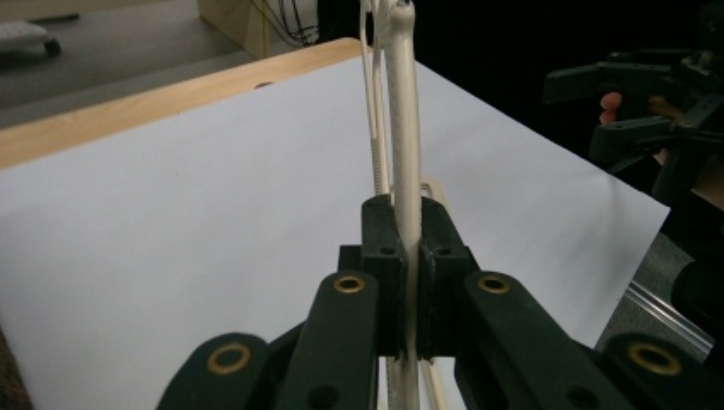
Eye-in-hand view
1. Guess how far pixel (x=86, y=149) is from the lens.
39.4 centimetres, roughly.
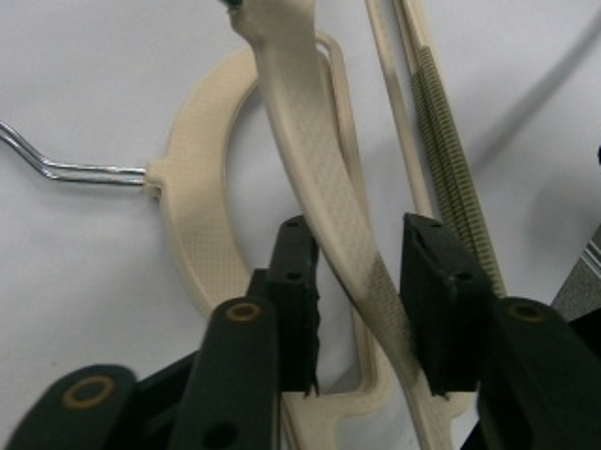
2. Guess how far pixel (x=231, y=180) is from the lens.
15.1 centimetres, roughly.
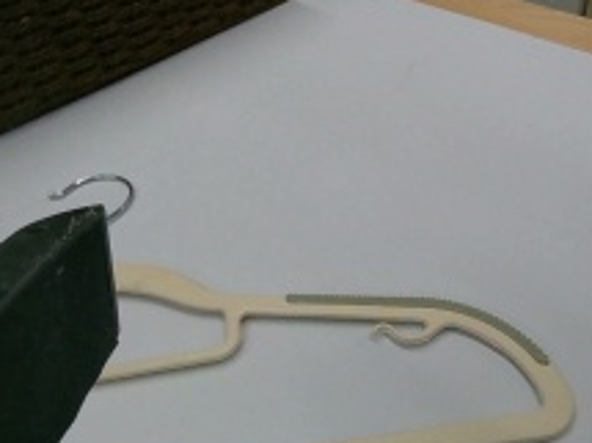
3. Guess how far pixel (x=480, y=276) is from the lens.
28.7 centimetres, roughly.
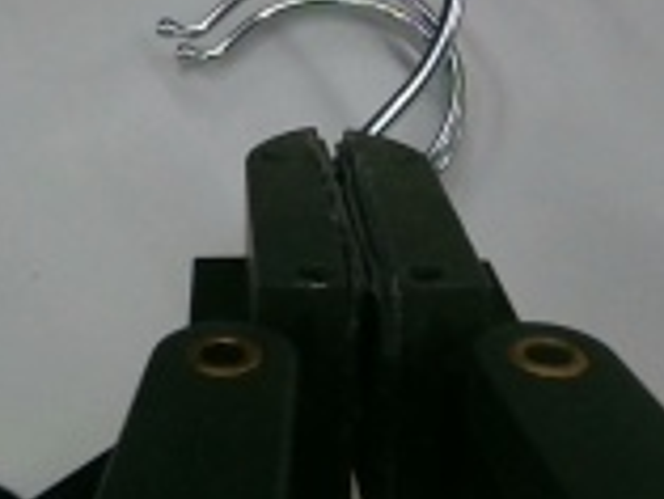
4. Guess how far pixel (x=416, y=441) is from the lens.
8.1 centimetres, roughly.
